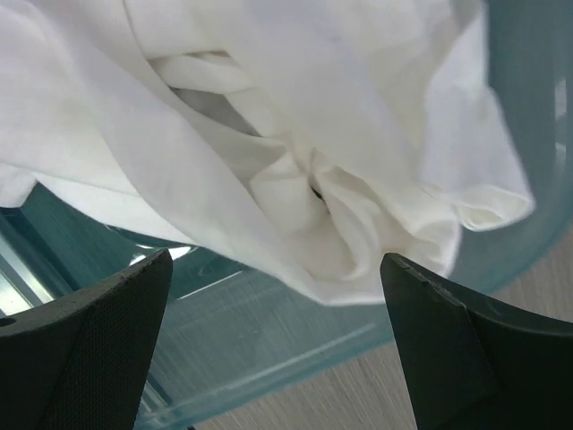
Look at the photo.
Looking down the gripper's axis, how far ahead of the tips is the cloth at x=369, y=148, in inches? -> 1.8 inches
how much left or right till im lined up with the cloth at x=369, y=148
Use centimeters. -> 4.2 centimeters right
